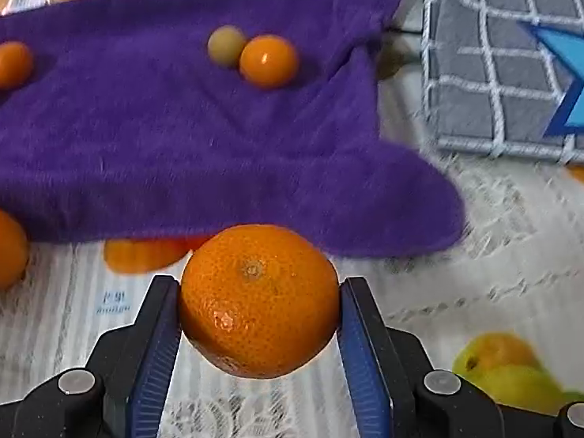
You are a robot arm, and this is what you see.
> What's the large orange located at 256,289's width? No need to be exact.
0.04 m
